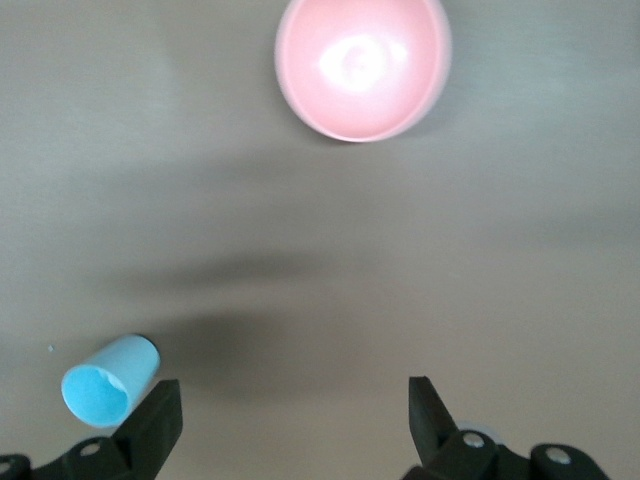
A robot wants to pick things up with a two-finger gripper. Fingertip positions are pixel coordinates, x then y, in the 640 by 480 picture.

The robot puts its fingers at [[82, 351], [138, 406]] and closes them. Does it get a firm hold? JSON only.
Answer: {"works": true}

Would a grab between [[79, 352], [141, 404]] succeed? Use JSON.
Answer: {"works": true}

